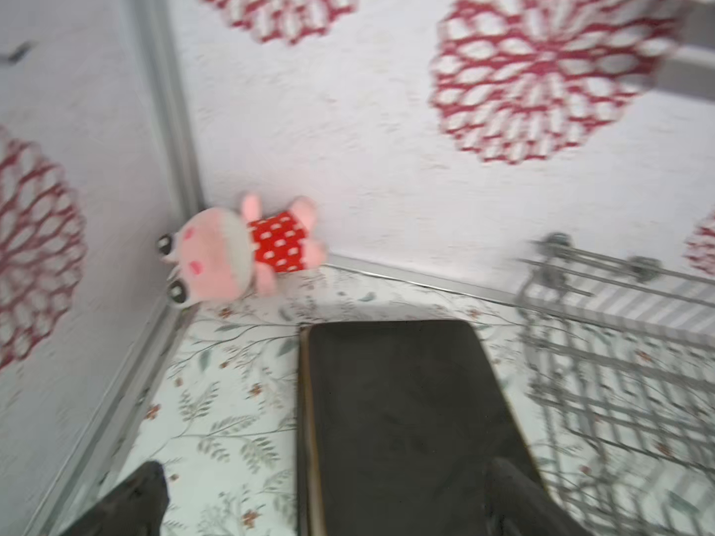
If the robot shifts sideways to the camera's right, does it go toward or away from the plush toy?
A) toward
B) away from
B)
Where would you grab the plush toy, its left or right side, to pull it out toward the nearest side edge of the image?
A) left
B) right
A)
